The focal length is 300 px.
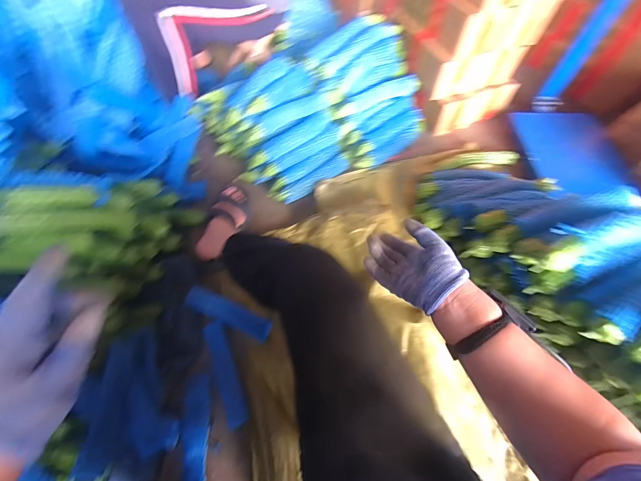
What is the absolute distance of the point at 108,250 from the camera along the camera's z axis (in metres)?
0.71

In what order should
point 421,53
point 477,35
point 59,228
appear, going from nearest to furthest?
point 59,228
point 477,35
point 421,53

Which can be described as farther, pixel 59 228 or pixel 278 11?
pixel 278 11

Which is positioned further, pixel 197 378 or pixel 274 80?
pixel 274 80

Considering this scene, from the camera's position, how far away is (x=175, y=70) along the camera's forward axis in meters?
0.93

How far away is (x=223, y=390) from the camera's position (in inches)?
27.45

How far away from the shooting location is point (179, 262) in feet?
2.75

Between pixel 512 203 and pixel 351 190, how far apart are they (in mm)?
441

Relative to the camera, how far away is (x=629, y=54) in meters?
1.04

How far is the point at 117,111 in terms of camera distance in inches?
34.82

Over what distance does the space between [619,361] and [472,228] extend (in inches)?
13.36

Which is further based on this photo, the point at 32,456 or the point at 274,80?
the point at 274,80

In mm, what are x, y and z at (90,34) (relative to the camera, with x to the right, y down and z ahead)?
(-598, -535, 789)

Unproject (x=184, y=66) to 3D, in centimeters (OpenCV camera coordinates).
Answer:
(-42.0, -53.5, 93.2)

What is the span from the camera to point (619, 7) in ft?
2.92

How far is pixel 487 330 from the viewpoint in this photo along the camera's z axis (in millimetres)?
350

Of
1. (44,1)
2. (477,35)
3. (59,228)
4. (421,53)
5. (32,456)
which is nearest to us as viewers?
(32,456)

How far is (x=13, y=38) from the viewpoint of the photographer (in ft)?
2.52

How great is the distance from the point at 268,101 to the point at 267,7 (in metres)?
0.30

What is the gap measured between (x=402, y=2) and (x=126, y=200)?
1087 millimetres

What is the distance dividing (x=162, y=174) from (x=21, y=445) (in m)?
0.83

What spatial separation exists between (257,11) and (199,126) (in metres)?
0.40

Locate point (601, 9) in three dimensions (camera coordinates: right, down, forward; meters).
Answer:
(0.837, -0.687, 0.903)
